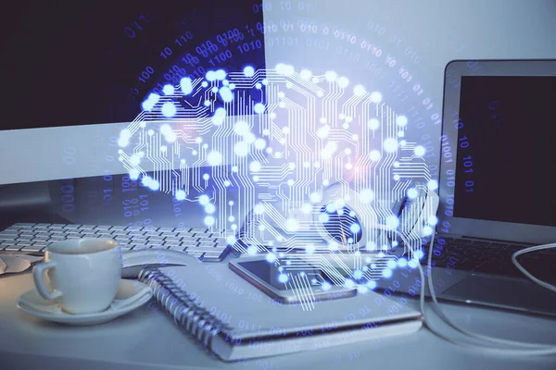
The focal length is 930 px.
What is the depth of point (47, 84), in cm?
121.9
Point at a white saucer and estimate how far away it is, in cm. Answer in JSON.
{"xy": [115, 310], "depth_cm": 97.5}
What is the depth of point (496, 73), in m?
1.222
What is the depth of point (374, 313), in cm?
96.4
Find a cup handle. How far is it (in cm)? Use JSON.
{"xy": [41, 280], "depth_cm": 95.7}
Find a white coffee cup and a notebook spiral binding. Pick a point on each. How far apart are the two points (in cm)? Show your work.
White coffee cup: at (81, 274), depth ≈ 96.2 cm
Notebook spiral binding: at (183, 307), depth ≈ 97.5 cm
Gap in the image plane ≈ 11.1 cm
Depth gap = 97.5 − 96.2 = 1.3 cm
Total distance = √(gap in the image plane² + depth gap²) = √(11.1² + 1.3²) = 11.2 cm
